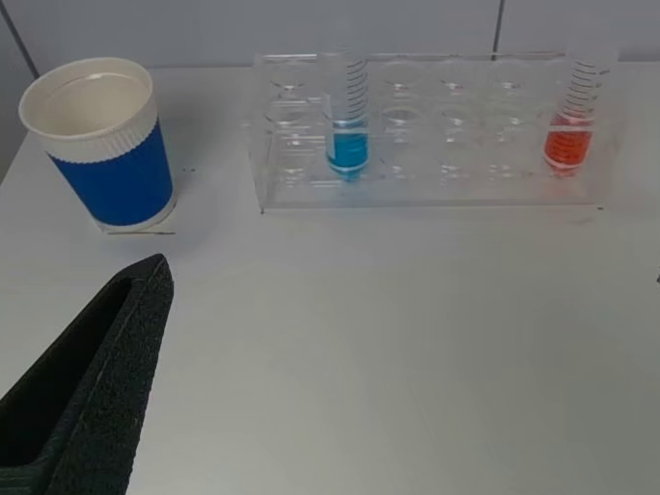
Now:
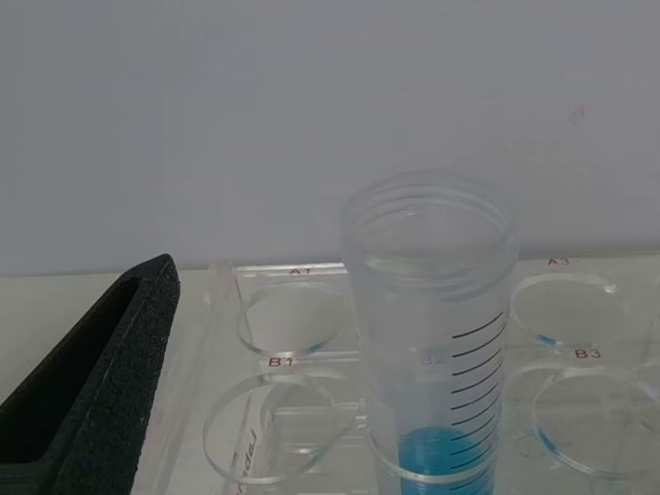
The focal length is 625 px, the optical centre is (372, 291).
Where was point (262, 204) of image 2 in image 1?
[273, 22]
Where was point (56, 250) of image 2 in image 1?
[149, 47]
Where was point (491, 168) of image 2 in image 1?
[402, 6]
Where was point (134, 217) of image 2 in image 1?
[198, 28]
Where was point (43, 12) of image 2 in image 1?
out of view
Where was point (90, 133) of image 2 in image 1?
out of view
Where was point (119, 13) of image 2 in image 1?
out of view
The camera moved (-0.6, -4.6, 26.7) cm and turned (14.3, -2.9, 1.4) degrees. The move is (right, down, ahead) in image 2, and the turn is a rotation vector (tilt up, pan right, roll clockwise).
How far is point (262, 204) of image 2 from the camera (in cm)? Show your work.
Match in image 1: (273, 22)
Lens distortion: small
With the camera's turn undone = (273, 22) rotated by (-14.3, 2.9, -1.4) degrees = (307, 195)
Disparity in x = 307 - 262 = 45 px
Pixels from centre = 307 - 372 = -65 px
Depth = (focal length · move right - pixels from centre · move ahead) / disparity = (625 · (-0.6) - (-65) · 26.7) / 45 = (-375 - (-1735.5)) / 45 = 1360.5 / 45 = 30.2 cm
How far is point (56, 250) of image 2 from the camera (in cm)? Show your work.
Match in image 1: (149, 47)
Lens distortion: small
With the camera's turn undone = (149, 47) rotated by (-14.3, 2.9, -1.4) degrees = (193, 221)
Disparity in x = 193 - 56 = 137 px
Pixels from centre = 193 - 372 = -179 px
Depth = (focal length · move right - pixels from centre · move ahead) / disparity = (625 · (-0.6) - (-179) · 26.7) / 137 = (-375 - (-4779.3)) / 137 = 4404.3 / 137 = 32.1 cm
